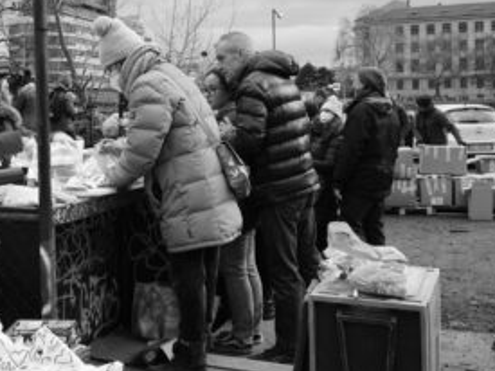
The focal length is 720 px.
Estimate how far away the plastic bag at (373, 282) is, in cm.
314.1
